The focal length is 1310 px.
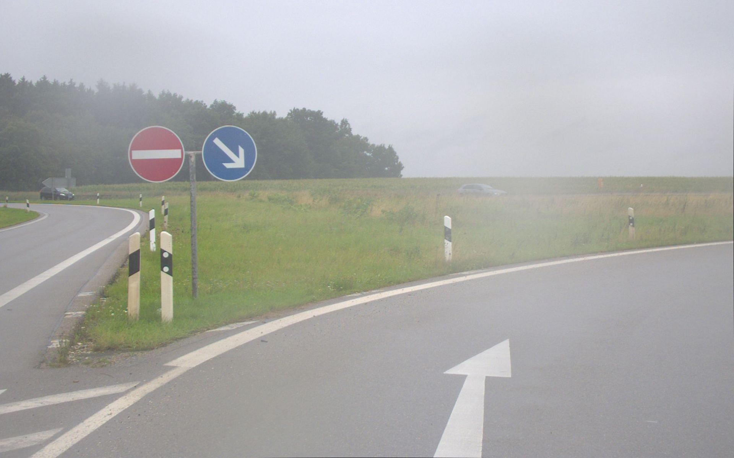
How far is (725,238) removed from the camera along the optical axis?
35018mm

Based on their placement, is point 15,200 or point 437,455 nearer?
point 437,455

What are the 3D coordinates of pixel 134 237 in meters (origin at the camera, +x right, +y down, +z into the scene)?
(-3.03, 0.17, 17.29)

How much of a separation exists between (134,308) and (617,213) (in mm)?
30602

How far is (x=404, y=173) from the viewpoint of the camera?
17.5m

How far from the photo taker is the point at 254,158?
696 inches

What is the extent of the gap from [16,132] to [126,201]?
5.46 ft

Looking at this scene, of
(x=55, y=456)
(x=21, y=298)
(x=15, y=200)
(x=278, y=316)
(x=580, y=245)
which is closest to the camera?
(x=55, y=456)

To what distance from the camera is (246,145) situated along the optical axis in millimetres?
17643

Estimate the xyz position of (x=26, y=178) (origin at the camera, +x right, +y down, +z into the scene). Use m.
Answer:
(-4.39, -0.60, 17.04)

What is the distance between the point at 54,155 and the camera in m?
17.1

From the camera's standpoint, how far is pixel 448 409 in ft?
30.9

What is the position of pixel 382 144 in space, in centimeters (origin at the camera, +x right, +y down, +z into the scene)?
(24, -107, 1767)

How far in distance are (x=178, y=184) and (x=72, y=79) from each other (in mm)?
1929

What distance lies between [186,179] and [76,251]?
171 centimetres

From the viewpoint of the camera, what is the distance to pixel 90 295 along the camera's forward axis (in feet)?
56.5

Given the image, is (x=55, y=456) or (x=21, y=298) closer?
(x=55, y=456)

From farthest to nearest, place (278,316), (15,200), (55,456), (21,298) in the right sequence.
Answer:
(21,298), (15,200), (278,316), (55,456)

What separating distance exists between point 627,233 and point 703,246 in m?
4.48

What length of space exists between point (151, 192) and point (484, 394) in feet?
27.5

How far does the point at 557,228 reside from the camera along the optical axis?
37.5 metres

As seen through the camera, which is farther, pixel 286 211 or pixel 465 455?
pixel 286 211

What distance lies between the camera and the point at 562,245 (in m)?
33.1
